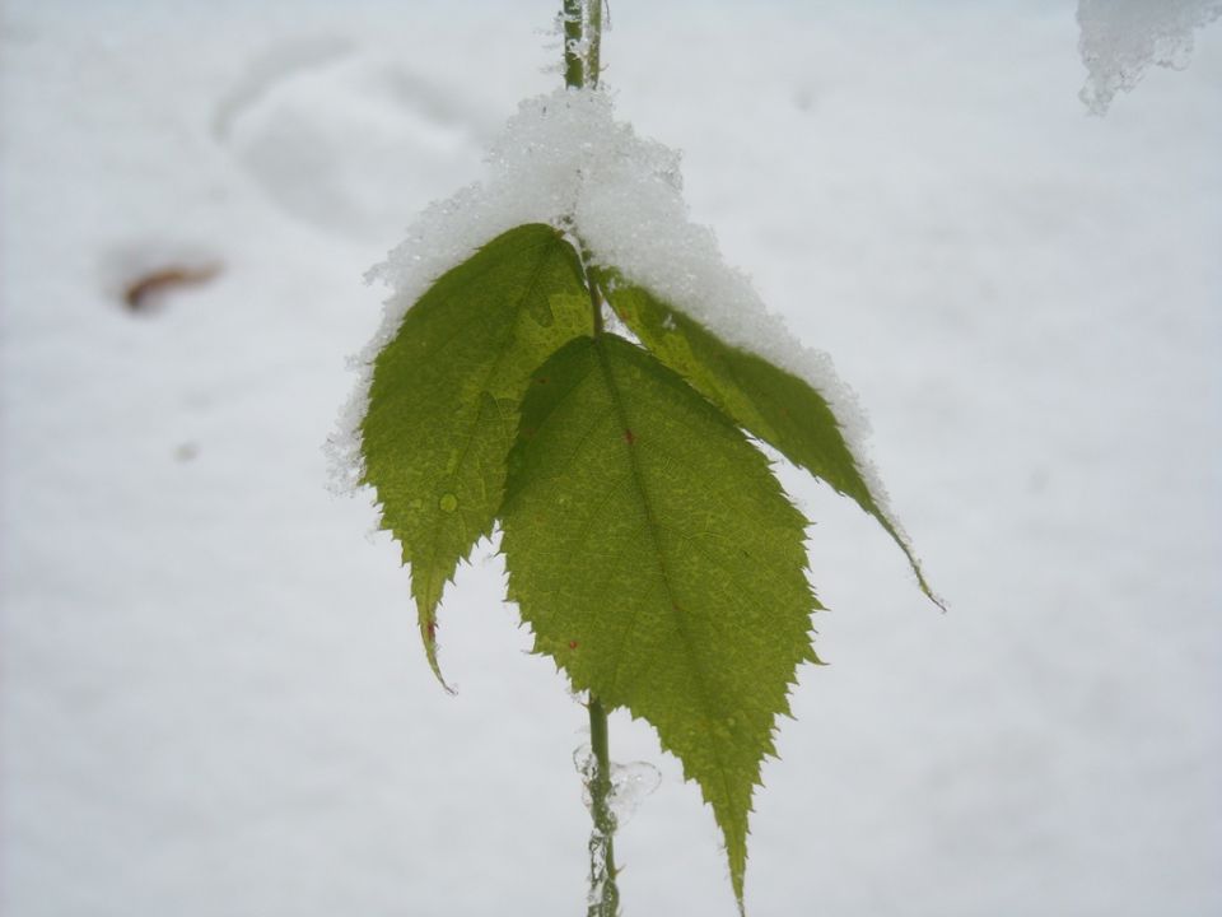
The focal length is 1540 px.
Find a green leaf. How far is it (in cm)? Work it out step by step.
Location: (658, 563)
Opposite edges: (570, 345), (738, 899)
Apparent span = √((738 − 570)² + (899 − 345)²) = 579 px
Real span ≈ 6.2 cm
Distance from the camera = focal length × real span / apparent span = 1540 × 6.2 / 579 = 16.5 cm
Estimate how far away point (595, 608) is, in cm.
16.5
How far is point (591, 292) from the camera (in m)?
0.168
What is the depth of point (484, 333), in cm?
16.4
